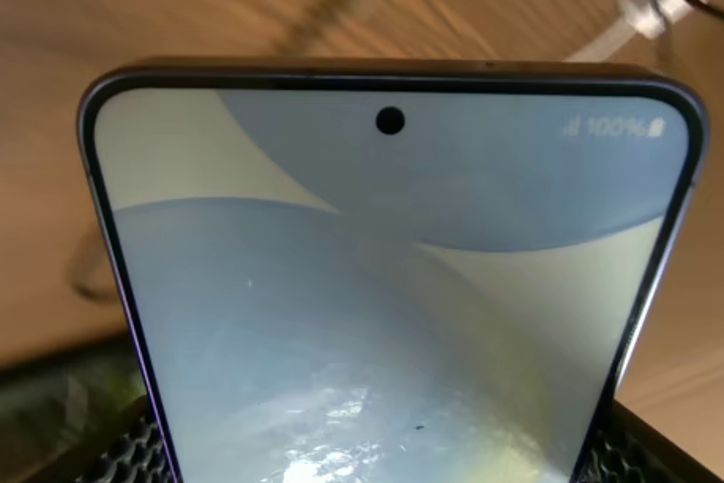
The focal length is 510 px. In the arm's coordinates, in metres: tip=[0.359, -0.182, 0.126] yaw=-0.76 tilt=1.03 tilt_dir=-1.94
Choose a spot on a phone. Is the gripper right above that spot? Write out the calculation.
Phone: pixel (388, 224)
Spot straight below the gripper: (355, 425)
Gap right in the image ≈ 0.020 m
Gap up in the image ≈ 0.031 m
Image right, in the arm's axes = (cos(yaw), sin(yaw)) = (cos(-0.76), sin(-0.76)) = (0.725, -0.689)
Image up, in the arm's axes = (-sin(yaw), cos(yaw)) = (0.689, 0.725)
Move = gap right × image right + gap up × image up = 0.020 × (0.725, -0.689) + 0.031 × (0.689, 0.725) = (0.036, 0.009) m
Goal = tip + move = (0.359, -0.182) + (0.036, 0.009) = (0.395, -0.173) m
Distance to move = √(0.036² + 0.009²) = 0.037 m
Lined up (within 0.02 m)? 0.037 ≥ 0.02, so no
